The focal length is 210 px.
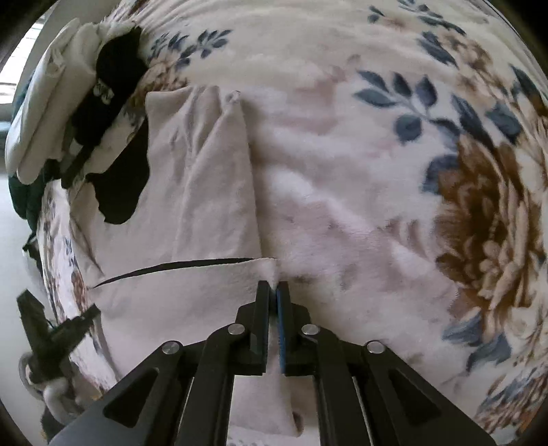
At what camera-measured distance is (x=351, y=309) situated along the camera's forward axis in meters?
0.13

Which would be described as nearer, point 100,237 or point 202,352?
point 202,352

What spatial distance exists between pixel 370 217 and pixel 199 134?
138 millimetres

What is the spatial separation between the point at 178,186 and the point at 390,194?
17.0 cm

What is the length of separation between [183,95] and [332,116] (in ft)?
0.44

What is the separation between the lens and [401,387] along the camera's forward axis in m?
0.05

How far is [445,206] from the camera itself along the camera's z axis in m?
0.10

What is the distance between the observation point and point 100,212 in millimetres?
235

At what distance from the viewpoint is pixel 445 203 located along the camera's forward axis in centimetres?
9.9

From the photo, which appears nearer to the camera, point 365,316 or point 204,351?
point 204,351

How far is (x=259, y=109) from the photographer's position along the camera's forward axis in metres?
0.14

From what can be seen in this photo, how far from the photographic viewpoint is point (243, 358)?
67 mm

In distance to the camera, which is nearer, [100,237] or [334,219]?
[334,219]

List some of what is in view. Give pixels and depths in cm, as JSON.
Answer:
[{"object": "floral fleece blanket", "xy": [377, 137], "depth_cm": 11.5}, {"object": "pale pink small garment", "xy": [205, 192], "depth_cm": 13.8}]

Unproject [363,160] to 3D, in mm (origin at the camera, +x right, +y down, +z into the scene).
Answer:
(57, -45, 120)

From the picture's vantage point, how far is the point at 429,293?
10.6 cm

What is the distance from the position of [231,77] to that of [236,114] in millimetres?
57

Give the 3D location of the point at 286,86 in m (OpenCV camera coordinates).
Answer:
(0.010, -0.110, 0.134)
